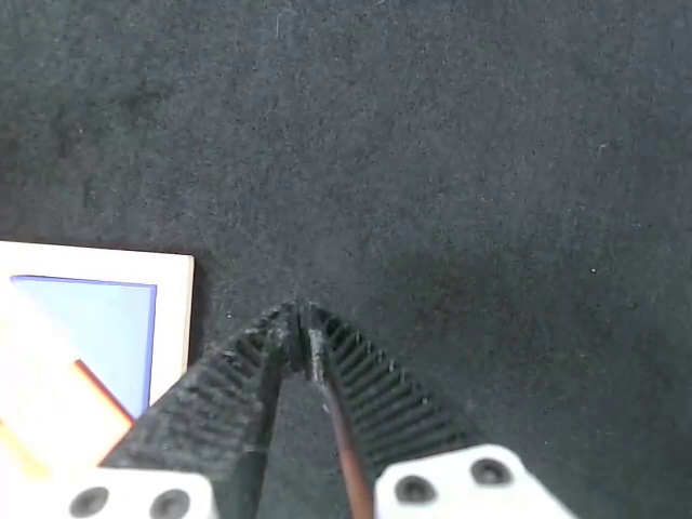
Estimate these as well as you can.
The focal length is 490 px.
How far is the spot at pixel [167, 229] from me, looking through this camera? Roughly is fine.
7 inches
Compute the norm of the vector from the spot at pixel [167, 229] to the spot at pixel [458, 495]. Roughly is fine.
5 inches
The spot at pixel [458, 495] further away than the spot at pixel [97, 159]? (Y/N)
N
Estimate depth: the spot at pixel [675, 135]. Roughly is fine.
7 inches
